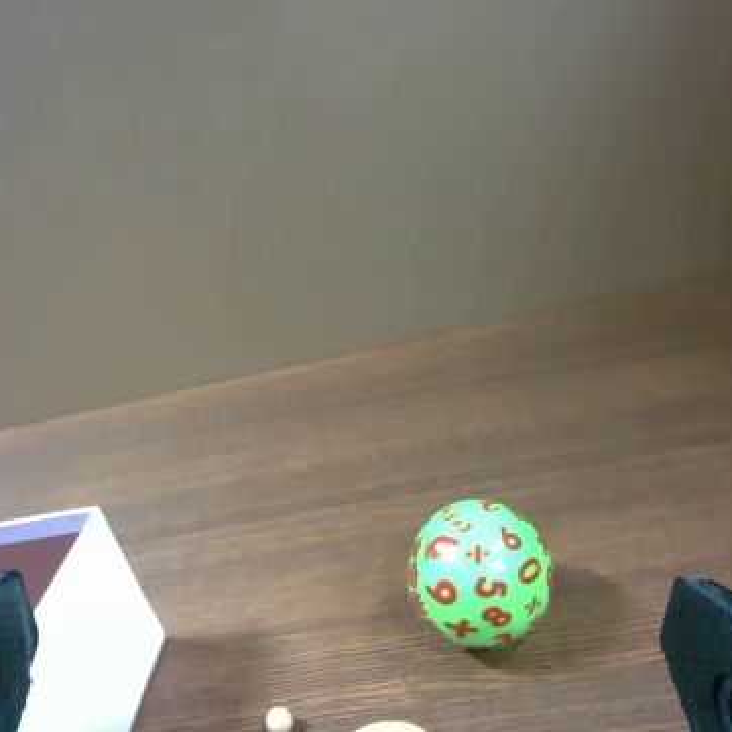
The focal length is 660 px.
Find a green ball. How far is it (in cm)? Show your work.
Position in the image: (478, 562)
Endpoints: (427, 525), (534, 622)
Apparent size = sqrt((534 - 427)^2 + (622 - 525)^2) = 144 px
Real size ≈ 6.0 cm
Distance from the camera = focal length * real size / apparent size = 660 * 6.0 / 144 = 27.5 cm
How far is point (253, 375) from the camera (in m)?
0.65
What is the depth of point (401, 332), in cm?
63.9
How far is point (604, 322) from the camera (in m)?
0.58
